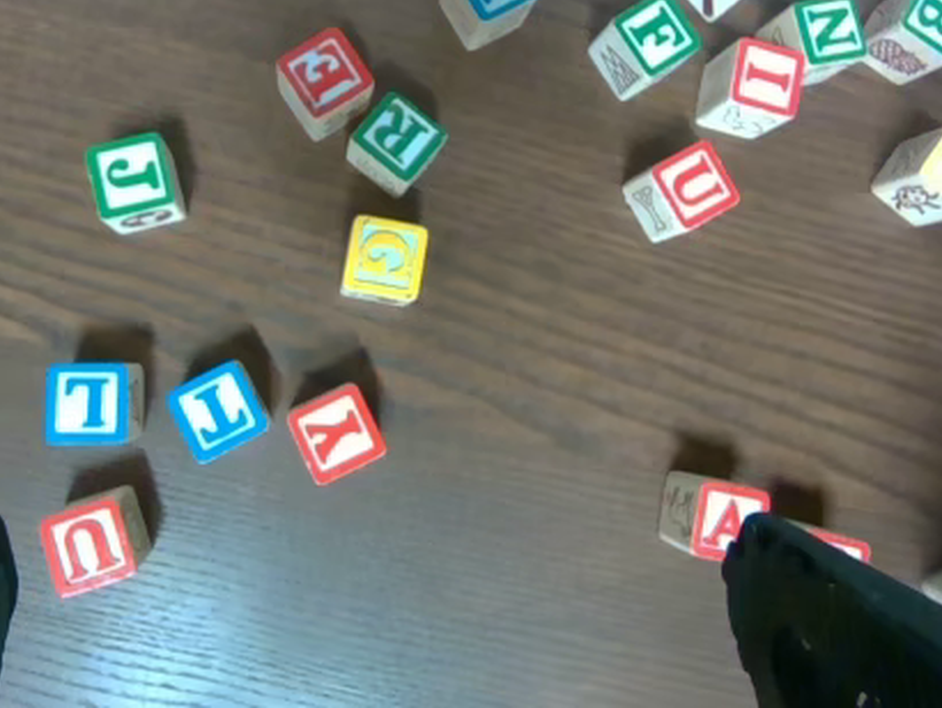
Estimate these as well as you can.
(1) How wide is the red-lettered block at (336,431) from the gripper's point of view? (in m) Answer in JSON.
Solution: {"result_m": 0.030}
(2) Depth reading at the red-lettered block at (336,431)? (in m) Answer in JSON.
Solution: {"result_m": 0.286}
